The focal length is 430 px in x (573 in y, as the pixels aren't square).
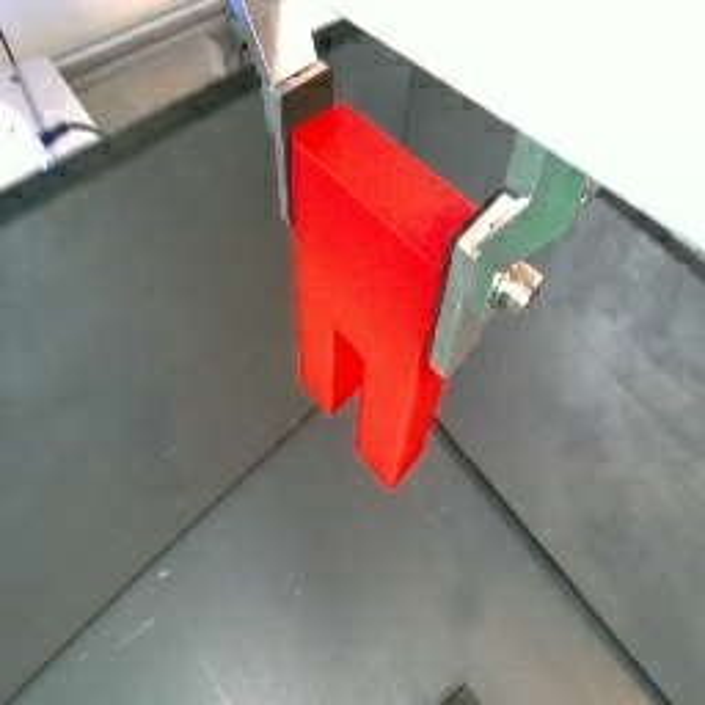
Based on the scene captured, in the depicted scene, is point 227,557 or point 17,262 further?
point 227,557

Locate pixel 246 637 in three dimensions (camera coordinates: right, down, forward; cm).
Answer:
(-7.6, 16.4, 33.3)

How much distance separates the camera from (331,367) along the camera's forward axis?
189 millimetres

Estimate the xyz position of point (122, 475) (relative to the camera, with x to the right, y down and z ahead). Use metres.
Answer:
(-0.167, 0.068, 0.323)

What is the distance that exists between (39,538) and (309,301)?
0.849ft

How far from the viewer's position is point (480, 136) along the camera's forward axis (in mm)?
394

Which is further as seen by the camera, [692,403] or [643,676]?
[643,676]

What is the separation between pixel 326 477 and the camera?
15.39 inches

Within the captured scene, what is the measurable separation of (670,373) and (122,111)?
859mm

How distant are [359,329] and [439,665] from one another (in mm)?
269

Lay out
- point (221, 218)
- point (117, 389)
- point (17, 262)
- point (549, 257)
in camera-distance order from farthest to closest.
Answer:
point (549, 257) → point (221, 218) → point (117, 389) → point (17, 262)

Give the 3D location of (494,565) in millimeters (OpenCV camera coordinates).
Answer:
(129, 136, 370)

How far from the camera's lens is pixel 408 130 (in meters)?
0.44

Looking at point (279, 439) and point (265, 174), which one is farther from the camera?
point (279, 439)

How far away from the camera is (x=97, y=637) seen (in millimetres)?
325

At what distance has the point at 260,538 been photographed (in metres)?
0.36

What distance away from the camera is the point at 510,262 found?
4.14 inches

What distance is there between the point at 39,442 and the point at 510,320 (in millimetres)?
373

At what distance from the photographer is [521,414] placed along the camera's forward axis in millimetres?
376

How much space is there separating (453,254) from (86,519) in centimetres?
31.7

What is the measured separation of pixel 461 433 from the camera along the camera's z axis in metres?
0.40

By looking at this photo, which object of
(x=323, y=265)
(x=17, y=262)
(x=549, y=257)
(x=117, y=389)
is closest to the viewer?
(x=323, y=265)

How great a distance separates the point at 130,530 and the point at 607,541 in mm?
378
